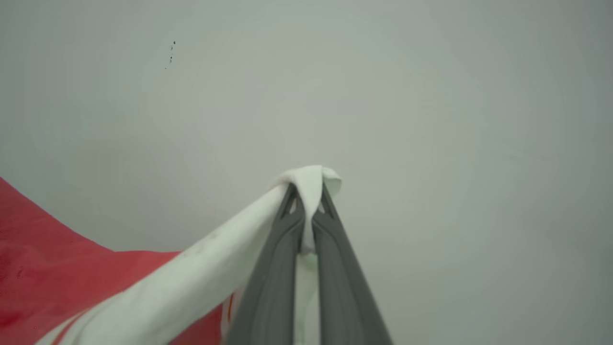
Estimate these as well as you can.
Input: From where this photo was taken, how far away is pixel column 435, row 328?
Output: 40.4 cm
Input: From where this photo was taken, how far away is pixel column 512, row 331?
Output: 37.7 cm
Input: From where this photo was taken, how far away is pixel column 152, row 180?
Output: 44.8 cm
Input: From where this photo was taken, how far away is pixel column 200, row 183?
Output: 43.3 cm
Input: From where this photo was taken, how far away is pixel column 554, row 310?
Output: 33.6 cm
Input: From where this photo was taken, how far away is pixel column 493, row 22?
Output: 28.1 cm
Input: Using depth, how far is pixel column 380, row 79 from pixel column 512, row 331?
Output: 47.9 cm
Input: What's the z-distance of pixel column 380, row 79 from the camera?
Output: 33.7 cm
